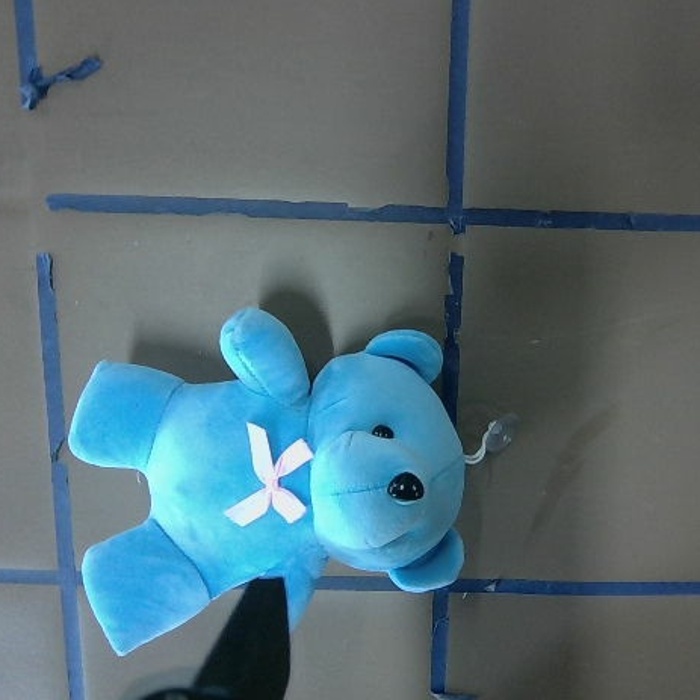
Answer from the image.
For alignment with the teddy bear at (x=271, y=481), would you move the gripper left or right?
left

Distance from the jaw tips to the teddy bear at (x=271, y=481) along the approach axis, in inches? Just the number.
8.4

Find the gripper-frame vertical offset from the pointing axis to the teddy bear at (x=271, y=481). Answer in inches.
down 1.7

